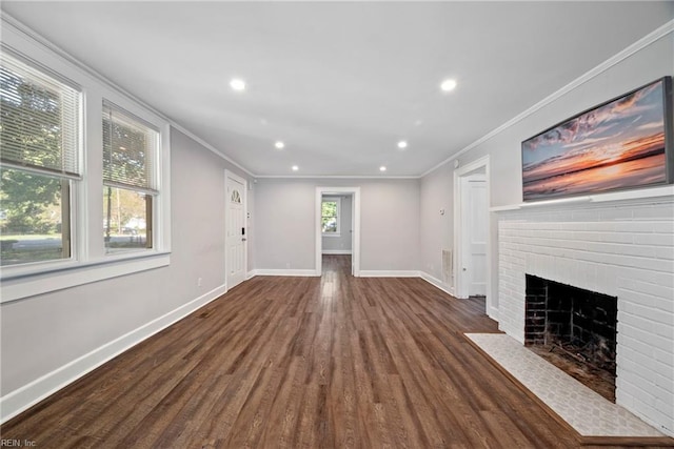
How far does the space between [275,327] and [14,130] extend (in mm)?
2676

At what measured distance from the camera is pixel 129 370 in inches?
81.2

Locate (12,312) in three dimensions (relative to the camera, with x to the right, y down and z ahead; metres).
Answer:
(-2.06, 0.56, 1.56)

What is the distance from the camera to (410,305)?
3.84 m

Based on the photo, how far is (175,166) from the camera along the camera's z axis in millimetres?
3141

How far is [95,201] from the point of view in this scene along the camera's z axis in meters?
2.11

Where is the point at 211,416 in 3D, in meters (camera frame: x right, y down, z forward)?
(-0.81, 1.24, 1.58)

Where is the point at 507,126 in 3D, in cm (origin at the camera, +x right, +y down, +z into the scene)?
(206, -119, 299)

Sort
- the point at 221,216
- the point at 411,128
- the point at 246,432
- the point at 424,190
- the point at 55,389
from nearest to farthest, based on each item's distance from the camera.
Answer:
the point at 246,432
the point at 55,389
the point at 411,128
the point at 221,216
the point at 424,190

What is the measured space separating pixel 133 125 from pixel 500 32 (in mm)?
3322

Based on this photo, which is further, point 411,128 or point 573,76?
point 411,128

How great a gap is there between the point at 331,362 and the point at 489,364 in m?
1.41

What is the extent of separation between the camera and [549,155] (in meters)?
2.37

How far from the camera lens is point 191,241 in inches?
136

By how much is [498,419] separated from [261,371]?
5.69 feet

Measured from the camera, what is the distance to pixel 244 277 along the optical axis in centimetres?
541

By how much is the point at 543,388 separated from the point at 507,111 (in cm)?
261

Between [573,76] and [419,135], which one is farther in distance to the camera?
[419,135]

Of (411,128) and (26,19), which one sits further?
(411,128)

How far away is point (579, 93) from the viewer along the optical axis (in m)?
2.10

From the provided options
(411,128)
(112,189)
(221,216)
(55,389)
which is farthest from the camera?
(221,216)

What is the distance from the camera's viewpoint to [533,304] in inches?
99.9

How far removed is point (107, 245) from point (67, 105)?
47.2 inches
